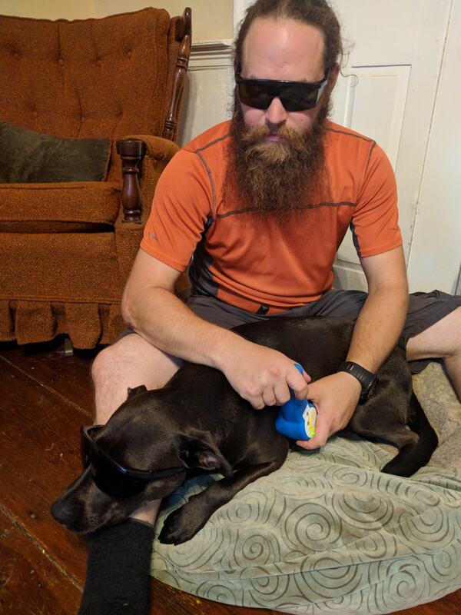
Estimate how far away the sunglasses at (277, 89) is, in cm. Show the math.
Edges: (235, 90), (323, 91)
Actual size ≈ 15.7 cm
Apparent size = √((323 − 235)² + (91 − 90)²) = 88 px
Focal length ≈ 460 px
Depth = focal length × actual size / apparent size = 460 × 15.7 / 88 = 82.1 cm
